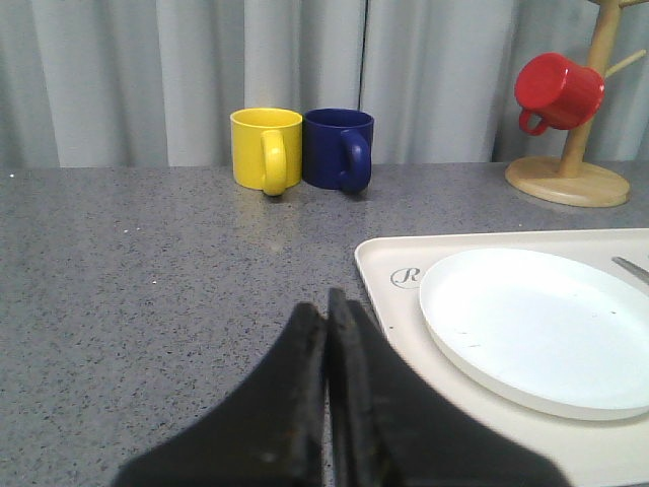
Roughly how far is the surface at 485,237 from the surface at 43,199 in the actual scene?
The surface at 485,237 and the surface at 43,199 sit about 19.2in from each other.
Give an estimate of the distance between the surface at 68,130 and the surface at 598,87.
The real-world distance between the surface at 68,130 and the surface at 598,87 is approximately 25.0in.
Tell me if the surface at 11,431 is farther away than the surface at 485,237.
No
